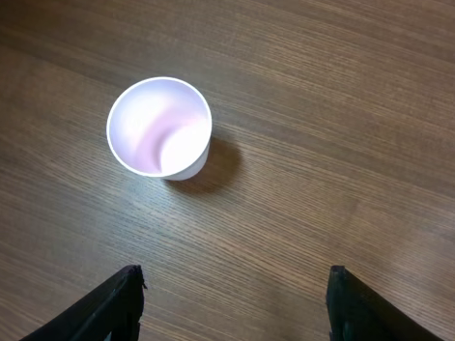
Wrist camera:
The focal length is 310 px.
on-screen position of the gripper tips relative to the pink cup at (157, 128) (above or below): below
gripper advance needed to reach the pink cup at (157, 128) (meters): 0.217
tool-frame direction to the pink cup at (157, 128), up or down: down
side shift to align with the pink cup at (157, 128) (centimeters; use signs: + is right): -7.6
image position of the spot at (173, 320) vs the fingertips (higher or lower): lower
